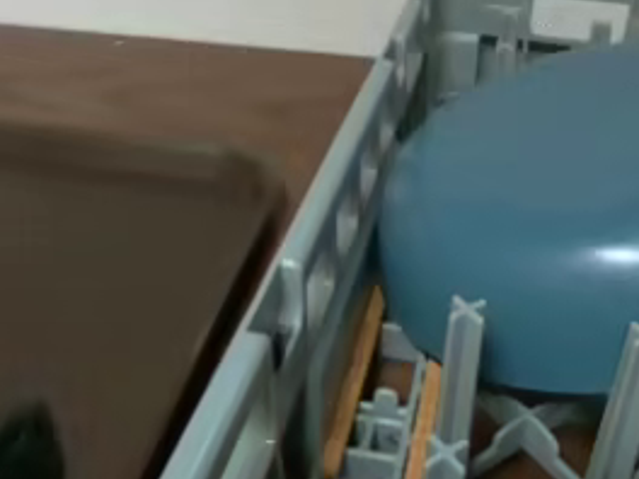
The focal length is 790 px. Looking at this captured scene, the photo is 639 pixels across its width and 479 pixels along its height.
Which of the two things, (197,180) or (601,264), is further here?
(197,180)

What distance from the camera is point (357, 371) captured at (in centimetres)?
30.3

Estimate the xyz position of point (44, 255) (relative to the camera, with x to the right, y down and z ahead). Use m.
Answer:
(-0.131, 0.007, 0.404)

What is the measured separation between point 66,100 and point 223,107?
0.337 ft

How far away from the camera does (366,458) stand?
27.8cm

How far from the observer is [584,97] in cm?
30.2

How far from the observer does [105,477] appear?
0.30 m

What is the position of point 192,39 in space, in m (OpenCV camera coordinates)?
(-0.098, -0.158, 0.630)

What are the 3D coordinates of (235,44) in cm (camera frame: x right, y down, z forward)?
(-6.4, -15.4, 62.5)

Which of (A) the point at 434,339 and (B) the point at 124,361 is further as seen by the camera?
(B) the point at 124,361

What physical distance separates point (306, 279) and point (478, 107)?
0.422 feet

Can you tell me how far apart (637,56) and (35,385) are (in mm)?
283

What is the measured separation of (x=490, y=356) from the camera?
0.26 m

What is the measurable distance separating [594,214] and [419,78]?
0.766 ft

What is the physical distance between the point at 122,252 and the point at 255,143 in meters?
0.13

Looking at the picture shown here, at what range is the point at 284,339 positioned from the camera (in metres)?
0.24

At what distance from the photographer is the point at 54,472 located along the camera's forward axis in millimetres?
105

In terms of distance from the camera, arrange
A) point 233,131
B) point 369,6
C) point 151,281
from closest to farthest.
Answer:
point 151,281
point 233,131
point 369,6

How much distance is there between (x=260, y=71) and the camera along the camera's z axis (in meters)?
0.58

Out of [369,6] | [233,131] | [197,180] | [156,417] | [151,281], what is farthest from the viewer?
[369,6]

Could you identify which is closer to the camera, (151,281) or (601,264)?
(601,264)

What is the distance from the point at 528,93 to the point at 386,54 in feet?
0.25

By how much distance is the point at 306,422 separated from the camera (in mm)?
259
